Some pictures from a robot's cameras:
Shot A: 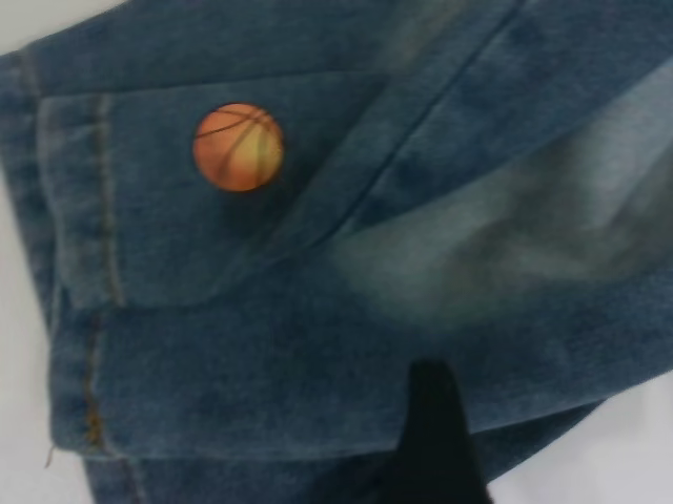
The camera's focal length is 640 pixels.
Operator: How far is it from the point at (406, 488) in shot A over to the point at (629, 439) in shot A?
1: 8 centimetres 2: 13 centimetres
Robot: 2
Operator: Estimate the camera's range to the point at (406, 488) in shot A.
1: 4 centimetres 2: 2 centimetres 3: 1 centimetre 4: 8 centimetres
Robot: 4
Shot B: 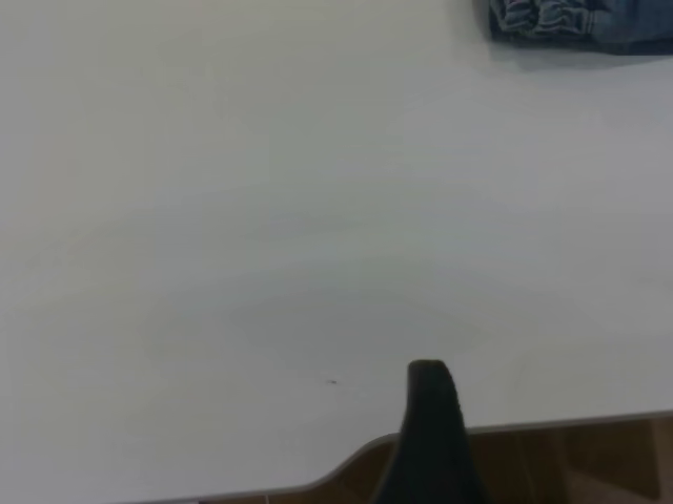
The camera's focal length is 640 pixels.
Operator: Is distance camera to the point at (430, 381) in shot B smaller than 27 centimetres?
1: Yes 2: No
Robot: 1
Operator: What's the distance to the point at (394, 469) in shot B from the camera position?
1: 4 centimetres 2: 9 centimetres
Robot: 2
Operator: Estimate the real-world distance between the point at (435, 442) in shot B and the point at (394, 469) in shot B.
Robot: 1 centimetre
